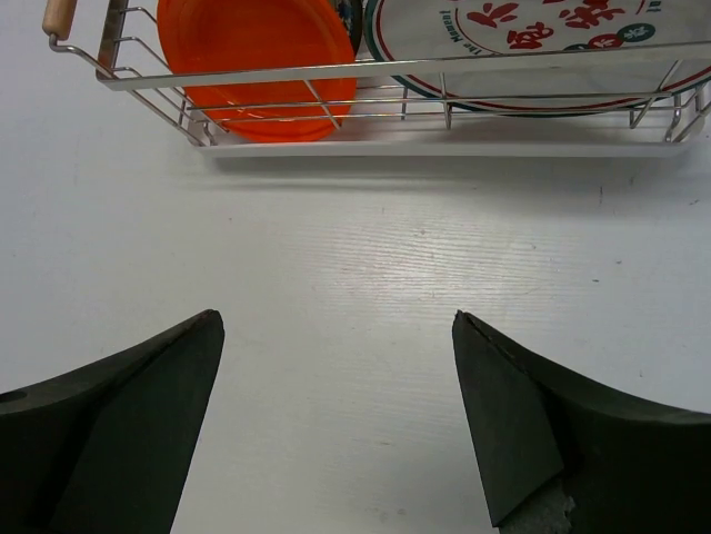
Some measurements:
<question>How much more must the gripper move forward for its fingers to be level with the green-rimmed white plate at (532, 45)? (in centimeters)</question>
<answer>about 18.9 centimeters</answer>
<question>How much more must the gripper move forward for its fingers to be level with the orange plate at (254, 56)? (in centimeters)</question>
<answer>about 24.6 centimeters</answer>
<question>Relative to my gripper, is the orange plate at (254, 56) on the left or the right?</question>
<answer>left</answer>
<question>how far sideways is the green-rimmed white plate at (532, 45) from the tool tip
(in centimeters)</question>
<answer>right: 11.1 centimeters</answer>
